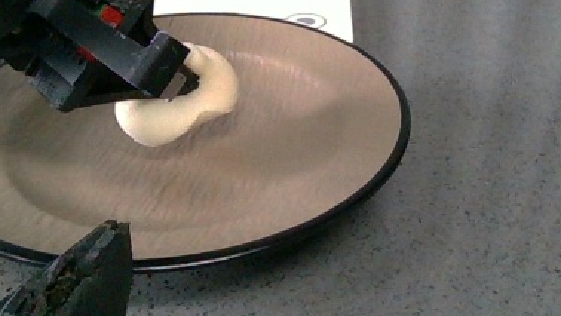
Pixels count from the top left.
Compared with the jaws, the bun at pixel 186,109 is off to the left.
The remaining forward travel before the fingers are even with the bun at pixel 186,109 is 17 cm.
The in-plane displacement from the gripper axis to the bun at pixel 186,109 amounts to 7 cm left and 7 cm down.
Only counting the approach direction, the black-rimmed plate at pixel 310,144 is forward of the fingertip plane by 17 cm.
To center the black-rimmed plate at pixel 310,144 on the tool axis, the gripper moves 1 cm left and 10 cm down.
